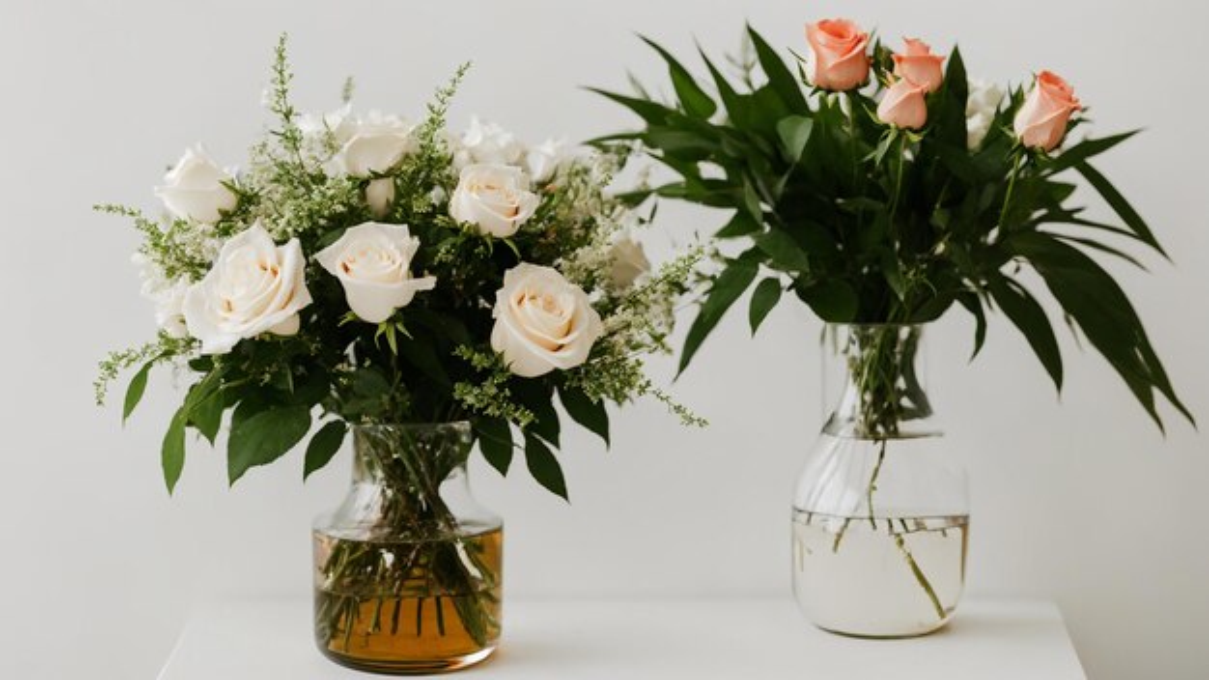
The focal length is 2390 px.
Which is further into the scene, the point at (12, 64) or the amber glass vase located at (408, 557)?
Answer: The point at (12, 64) is further away.
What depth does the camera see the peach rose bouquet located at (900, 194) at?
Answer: 5.8 ft or so.
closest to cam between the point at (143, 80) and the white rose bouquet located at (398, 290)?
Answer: That's the white rose bouquet located at (398, 290).
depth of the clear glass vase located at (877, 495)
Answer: Somewhere near 5.9 ft.
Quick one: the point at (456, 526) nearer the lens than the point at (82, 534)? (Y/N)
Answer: Y
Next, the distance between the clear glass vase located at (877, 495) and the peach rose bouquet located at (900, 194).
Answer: approx 0.8 ft
